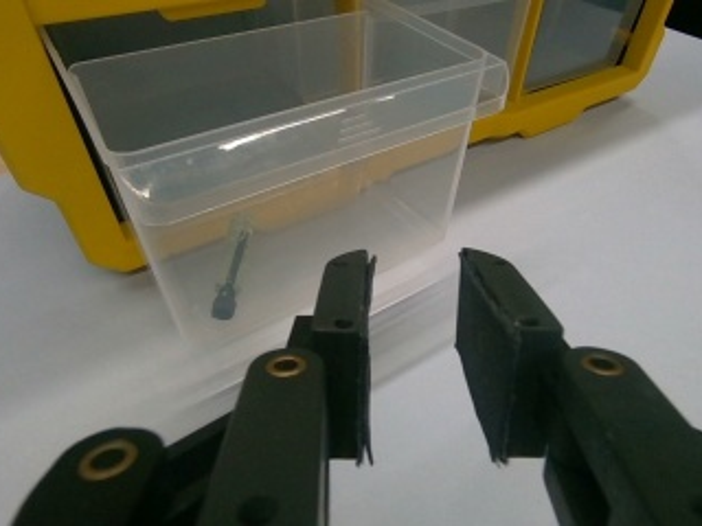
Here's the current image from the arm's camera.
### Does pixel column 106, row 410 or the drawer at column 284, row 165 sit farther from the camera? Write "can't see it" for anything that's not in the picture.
Pixel column 106, row 410

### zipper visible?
Nope

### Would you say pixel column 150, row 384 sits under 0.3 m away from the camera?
Yep

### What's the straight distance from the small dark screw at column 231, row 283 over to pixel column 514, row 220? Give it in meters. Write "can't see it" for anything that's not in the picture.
Approximately 0.164 m

